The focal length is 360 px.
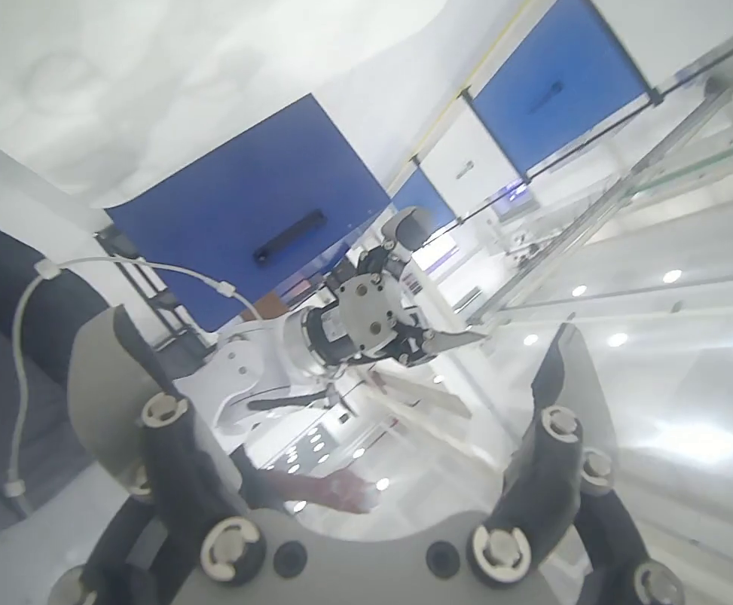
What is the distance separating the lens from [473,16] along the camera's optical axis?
239.3 cm

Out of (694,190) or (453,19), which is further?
(694,190)

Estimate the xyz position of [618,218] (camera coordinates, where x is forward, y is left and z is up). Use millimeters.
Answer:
(5862, -4206, 1401)

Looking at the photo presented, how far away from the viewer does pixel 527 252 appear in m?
6.686

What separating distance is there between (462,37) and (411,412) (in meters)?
6.555

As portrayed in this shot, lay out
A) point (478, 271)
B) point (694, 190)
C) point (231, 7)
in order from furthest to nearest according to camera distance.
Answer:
point (478, 271) → point (694, 190) → point (231, 7)

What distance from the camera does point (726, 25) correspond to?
185.7 centimetres

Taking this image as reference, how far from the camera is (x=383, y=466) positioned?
699.6 cm

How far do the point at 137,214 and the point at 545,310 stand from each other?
6.444 meters

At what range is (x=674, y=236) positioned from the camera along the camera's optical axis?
16.437ft

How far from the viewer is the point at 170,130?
40.4cm

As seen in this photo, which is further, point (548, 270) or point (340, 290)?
point (548, 270)

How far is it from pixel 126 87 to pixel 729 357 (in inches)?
231.76

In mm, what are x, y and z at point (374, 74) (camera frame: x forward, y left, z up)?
(2296, -52, 1455)

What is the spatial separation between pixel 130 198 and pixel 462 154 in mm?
4403

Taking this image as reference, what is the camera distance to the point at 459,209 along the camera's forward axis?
16.165 ft

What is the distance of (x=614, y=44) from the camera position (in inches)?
95.63

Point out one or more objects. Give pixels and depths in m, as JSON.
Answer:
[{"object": "blue cabinet", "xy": [243, 215], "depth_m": 0.571}]
